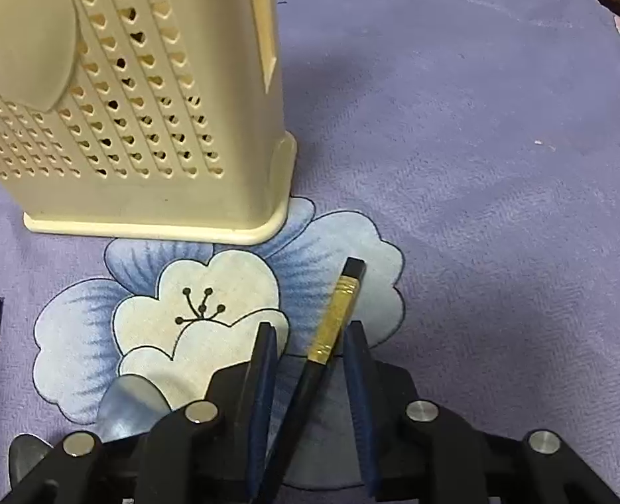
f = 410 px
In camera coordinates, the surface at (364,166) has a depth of 17.1 cm.
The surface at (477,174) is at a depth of 16.3 cm.
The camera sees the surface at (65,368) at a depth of 13.1 cm.
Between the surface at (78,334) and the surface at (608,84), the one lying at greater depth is the surface at (608,84).
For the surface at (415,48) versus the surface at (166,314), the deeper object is the surface at (415,48).
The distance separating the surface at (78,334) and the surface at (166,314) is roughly 3.9 cm.
